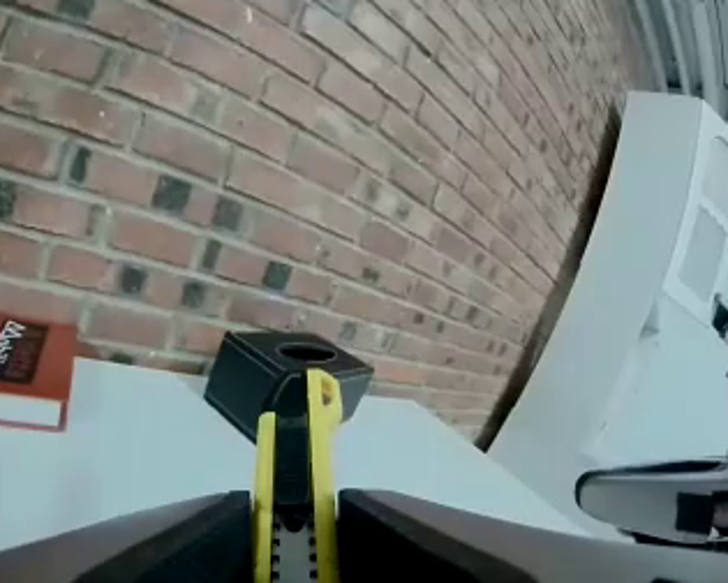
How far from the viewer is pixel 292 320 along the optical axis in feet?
1.756

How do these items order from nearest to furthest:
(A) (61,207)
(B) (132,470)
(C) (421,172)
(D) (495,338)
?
(B) (132,470), (A) (61,207), (C) (421,172), (D) (495,338)

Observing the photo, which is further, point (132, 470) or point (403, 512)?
point (132, 470)

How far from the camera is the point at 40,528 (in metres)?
0.130

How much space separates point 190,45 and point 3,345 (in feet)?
1.272

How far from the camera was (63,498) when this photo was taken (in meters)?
0.161

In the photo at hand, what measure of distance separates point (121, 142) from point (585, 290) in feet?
3.983

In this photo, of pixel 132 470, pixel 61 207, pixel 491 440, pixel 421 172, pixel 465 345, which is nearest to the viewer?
pixel 132 470

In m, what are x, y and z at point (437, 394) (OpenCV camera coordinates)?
(0.196, 0.261, 0.888)

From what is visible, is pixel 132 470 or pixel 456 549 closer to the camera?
pixel 456 549

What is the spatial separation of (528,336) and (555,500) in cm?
51.6

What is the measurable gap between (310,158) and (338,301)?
0.233 meters

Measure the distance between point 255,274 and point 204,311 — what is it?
88 mm

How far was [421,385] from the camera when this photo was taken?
825 millimetres

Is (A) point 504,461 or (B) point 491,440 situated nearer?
(A) point 504,461

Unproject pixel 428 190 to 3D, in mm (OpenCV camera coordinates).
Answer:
(120, -182, 639)

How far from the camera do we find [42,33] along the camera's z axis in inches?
8.83

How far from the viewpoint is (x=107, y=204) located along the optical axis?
1.061 ft

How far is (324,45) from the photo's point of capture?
435 mm

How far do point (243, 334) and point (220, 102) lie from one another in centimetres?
28.6

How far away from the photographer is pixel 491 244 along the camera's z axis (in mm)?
822

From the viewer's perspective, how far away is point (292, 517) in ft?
0.316

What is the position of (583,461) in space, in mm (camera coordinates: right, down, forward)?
(660, 472, 908)
